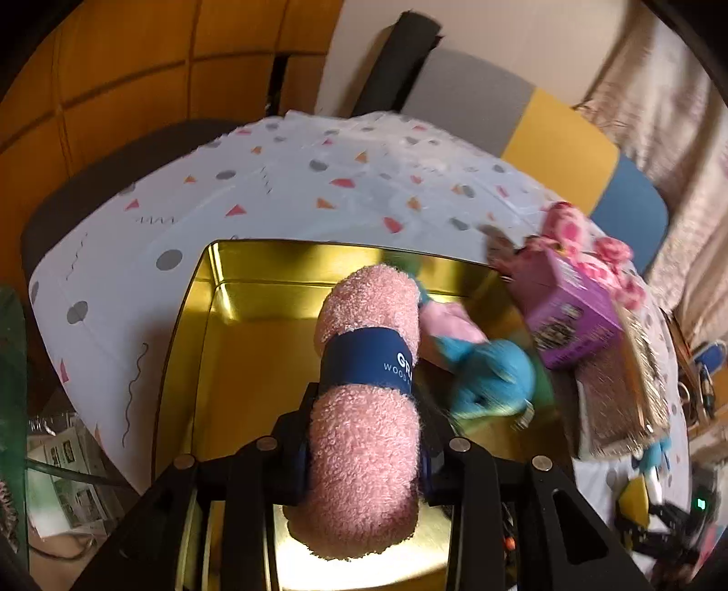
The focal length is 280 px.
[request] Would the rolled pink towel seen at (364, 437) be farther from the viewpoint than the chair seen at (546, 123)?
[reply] No
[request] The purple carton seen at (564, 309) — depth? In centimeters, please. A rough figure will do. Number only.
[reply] 20
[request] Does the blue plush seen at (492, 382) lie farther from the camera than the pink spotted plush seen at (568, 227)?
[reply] No
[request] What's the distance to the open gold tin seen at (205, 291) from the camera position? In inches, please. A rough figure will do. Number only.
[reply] 8
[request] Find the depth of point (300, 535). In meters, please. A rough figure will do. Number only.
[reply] 0.06
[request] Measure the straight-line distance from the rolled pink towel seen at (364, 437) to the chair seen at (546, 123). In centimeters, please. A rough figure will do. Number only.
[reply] 103
